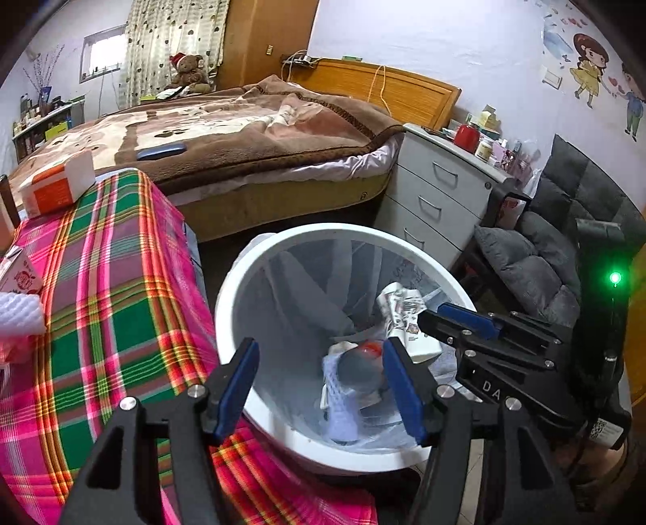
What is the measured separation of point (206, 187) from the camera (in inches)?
20.07

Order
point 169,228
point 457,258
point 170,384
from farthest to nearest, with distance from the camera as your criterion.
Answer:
1. point 457,258
2. point 169,228
3. point 170,384

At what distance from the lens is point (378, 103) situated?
42.79 inches

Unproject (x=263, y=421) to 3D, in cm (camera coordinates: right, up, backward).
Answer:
(-3.3, -8.2, -12.4)

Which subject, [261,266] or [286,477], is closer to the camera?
[286,477]

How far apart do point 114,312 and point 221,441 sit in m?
0.158

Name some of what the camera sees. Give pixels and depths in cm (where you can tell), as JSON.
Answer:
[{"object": "pale mesh sleeve", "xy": [341, 408]}, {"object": "small red-print carton", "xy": [20, 278]}, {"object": "white round trash bin", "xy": [234, 282], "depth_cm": 19.1}, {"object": "orange-white box", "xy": [56, 187]}, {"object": "bed", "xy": [242, 133], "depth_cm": 59.3}, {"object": "grey cushioned chair", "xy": [537, 270]}]

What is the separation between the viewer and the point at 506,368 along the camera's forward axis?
0.305 feet

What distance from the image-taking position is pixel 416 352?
0.188m

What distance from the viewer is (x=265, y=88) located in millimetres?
1187

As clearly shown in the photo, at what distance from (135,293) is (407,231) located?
2.967ft

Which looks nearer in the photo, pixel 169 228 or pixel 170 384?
pixel 170 384

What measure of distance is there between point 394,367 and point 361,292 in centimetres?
22.6

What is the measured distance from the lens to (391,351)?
0.107 m

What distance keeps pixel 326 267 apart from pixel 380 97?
4.223 ft

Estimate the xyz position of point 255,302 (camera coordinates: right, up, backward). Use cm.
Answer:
(-5.8, -2.2, -21.9)

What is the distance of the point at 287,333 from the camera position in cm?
27.6

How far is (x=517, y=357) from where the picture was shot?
0.322 ft
